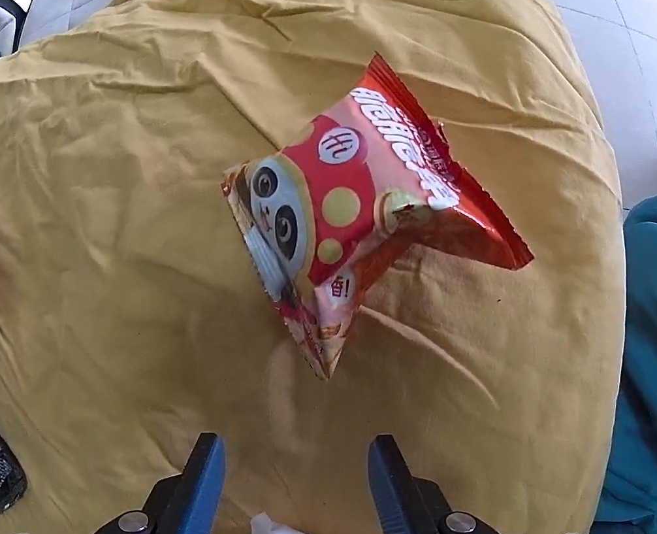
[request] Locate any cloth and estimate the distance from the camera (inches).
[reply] column 115, row 159, 6.3 in
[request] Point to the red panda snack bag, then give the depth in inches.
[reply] column 356, row 212, 4.0 in
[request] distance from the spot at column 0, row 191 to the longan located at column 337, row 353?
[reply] Can't see any longan
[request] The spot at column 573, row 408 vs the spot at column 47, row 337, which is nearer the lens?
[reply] The spot at column 573, row 408
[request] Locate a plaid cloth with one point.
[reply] Not in view
